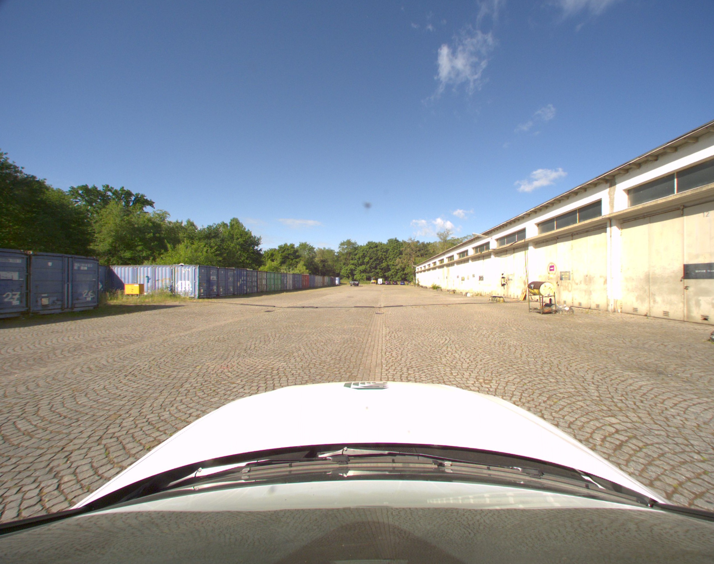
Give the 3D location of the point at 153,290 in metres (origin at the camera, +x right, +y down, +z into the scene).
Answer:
(-15.83, 0.78, 20.32)

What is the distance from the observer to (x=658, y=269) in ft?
30.1

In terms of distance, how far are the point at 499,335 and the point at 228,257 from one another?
55.9 m

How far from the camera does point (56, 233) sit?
2660cm

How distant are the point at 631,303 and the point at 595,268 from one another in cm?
225

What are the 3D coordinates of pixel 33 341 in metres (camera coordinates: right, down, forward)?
(-8.54, 1.55, 6.94)

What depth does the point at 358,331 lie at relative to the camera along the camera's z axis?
27.1 ft

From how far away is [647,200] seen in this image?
9.56 meters

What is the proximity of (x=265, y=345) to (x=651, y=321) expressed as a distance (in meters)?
11.9

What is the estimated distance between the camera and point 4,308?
383 inches

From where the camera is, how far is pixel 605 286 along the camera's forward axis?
1143cm

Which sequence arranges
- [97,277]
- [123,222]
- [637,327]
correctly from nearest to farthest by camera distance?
1. [637,327]
2. [97,277]
3. [123,222]

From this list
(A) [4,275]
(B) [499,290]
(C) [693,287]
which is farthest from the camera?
(B) [499,290]

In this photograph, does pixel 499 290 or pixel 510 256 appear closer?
pixel 510 256

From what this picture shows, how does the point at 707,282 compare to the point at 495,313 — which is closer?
the point at 707,282

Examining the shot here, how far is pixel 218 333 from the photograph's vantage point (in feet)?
26.2

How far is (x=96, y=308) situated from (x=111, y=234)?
3209 centimetres

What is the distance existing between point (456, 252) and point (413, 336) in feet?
96.9

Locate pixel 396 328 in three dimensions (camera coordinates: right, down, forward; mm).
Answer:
(1127, 1547, 8637)

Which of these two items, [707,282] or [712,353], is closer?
[712,353]

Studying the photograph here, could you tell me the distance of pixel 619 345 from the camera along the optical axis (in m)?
5.69

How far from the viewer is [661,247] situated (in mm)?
9069

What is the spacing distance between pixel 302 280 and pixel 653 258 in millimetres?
44044
